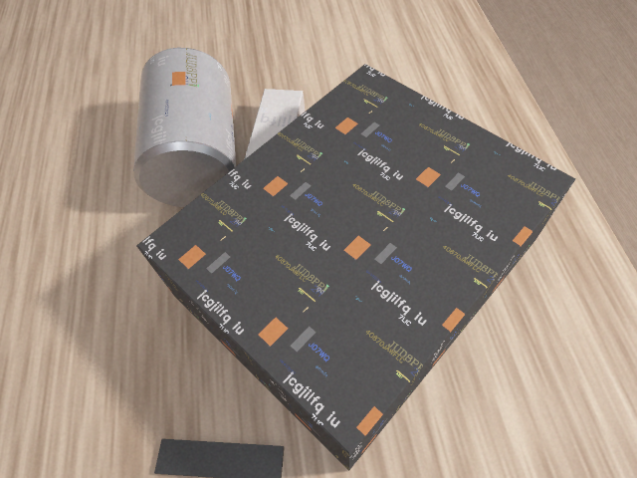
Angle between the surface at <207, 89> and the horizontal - 41°
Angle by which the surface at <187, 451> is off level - 0°
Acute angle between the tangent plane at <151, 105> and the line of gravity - 64°
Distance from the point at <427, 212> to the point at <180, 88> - 20.5 cm
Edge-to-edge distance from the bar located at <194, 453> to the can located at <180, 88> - 17.2 cm
